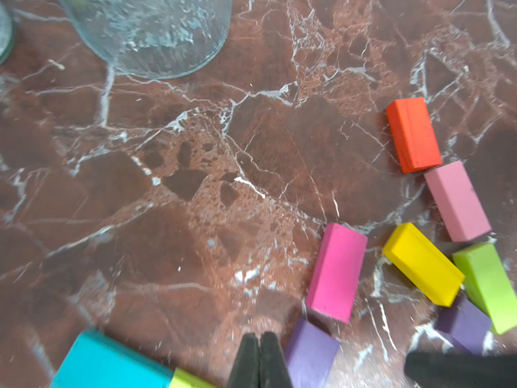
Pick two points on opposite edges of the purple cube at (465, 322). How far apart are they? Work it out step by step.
Real span ≈ 3.5 cm
Edges: (449, 341), (479, 308)
Span in the image = √((479 − 449)² + (341 − 308)²) = 45 px
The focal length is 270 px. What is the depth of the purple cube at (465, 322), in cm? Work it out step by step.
Distance = focal length × real span / span in the image = 270 × 3.5 / 45 = 21.0 cm
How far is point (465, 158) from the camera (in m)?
0.252
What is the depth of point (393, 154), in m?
0.238
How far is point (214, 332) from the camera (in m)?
0.182
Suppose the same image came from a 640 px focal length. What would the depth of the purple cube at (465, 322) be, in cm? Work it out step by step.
Distance = focal length × real span / span in the image = 640 × 3.5 / 45 = 49.8 cm
